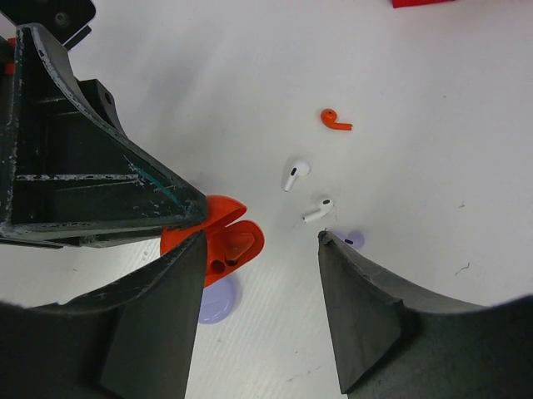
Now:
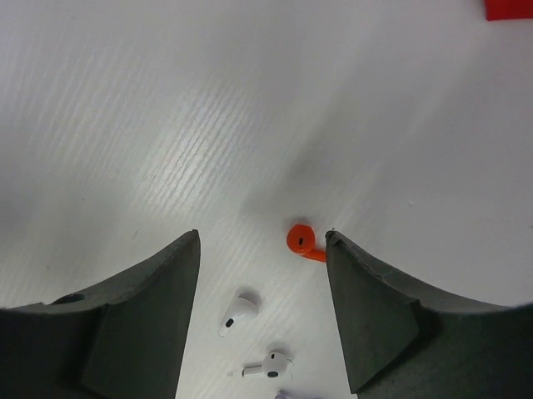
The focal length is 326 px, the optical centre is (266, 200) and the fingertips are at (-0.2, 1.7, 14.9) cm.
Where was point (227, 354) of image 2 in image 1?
[291, 206]
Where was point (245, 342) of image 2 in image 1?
[303, 194]
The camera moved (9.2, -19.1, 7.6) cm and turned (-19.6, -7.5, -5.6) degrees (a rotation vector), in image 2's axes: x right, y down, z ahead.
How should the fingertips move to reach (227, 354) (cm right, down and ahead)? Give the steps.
Same point in image 1: (291, 206)
Lens distortion: small
Without the rotation = (291, 206) rotated by (19.6, 7.5, 5.6) degrees = (343, 95)
Parallax in y = 95 - 354 = -259 px
Pixels from centre = 95 - 200 = -105 px
Depth = (focal length * move down - pixels from centre * move ahead) / parallax = (326 * (-19.1) - (-105) * 7.6) / (-259) = (-6226.6 - (-798)) / (-259) = -5428.6 / (-259) = 21.0 cm
Right of the camera = (x - centre x) * depth / focal length = (227 - 266) * 21.0 / 326 = -2.5 cm
Down from the camera = (y - centre y) * depth / focal length = (354 - 200) * 21.0 / 326 = 9.9 cm
From the fingertips = (right, down, depth) - fingertips = (-2.5, 9.9, 21.0) - (-0.2, 1.7, 14.9) = (-2.3, 8.2, 6.1) cm
If I closed now, would that point be between the fingertips? no
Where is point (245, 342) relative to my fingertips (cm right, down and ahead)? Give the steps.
Same point in image 1: (303, 194)
Lens distortion: small
Without the rotation = (303, 194) rotated by (19.6, 7.5, 5.6) degrees = (358, 82)
Parallax in y = 82 - 342 = -260 px
Pixels from centre = 82 - 200 = -118 px
Depth = (focal length * move down - pixels from centre * move ahead) / parallax = (326 * (-19.1) - (-118) * 7.6) / (-260) = (-6226.6 - (-896.8)) / (-260) = -5329.8 / (-260) = 20.5 cm
Right of the camera = (x - centre x) * depth / focal length = (245 - 266) * 20.5 / 326 = -1.3 cm
Down from the camera = (y - centre y) * depth / focal length = (342 - 200) * 20.5 / 326 = 8.9 cm
From the fingertips = (right, down, depth) - fingertips = (-1.3, 8.9, 20.5) - (-0.2, 1.7, 14.9) = (-1.1, 7.2, 5.6) cm
If I closed now, would that point be between the fingertips? no
